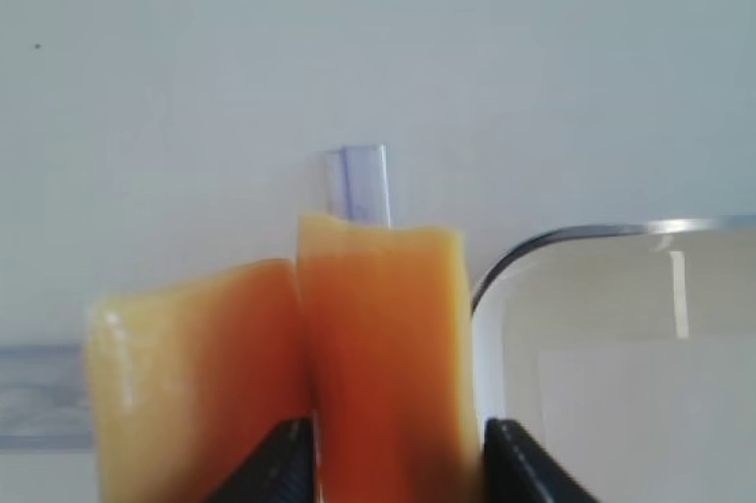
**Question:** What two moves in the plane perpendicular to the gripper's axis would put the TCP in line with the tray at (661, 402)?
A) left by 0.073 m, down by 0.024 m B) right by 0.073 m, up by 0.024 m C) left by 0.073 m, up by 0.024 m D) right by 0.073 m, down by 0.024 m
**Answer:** D) right by 0.073 m, down by 0.024 m

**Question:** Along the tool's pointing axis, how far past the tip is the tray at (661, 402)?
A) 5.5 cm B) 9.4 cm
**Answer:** A) 5.5 cm

